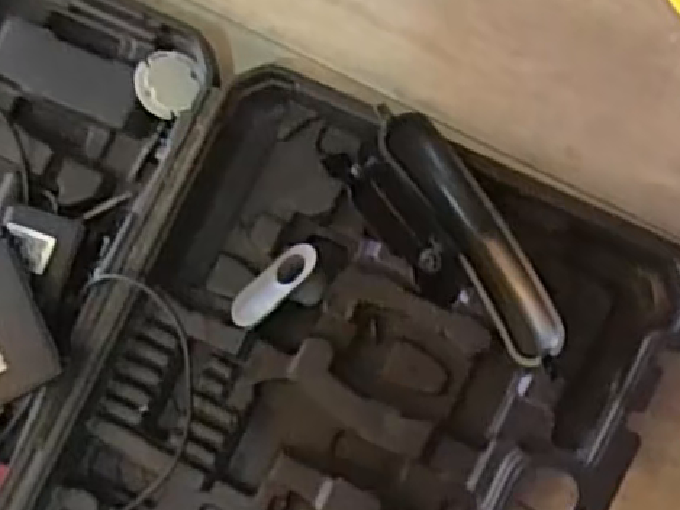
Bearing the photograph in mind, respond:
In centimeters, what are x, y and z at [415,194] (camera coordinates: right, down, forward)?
(4.7, -3.7, 57.9)

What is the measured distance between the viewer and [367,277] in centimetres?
59.5

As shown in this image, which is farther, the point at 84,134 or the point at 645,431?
the point at 84,134

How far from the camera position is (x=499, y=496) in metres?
0.560

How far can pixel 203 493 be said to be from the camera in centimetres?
60.4

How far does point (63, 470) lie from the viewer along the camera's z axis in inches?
24.53

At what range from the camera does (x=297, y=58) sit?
0.642 metres

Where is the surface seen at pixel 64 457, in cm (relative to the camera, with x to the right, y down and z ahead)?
(-18.2, 13.3, 62.0)

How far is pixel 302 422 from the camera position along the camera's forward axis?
606mm

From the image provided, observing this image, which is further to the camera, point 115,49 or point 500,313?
point 115,49

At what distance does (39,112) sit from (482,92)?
0.300 m

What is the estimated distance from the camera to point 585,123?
0.606 meters

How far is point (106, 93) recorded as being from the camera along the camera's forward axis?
64.2 cm

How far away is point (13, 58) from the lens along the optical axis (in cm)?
64.9

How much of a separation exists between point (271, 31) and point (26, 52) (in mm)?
170

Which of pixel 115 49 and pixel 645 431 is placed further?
pixel 115 49

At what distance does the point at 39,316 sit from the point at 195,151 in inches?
5.61

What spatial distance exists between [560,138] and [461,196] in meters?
0.090

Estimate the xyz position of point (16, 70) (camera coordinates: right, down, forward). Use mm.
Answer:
(-222, -127, 647)

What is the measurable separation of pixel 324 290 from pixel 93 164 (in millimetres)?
182

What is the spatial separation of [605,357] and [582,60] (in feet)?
0.633
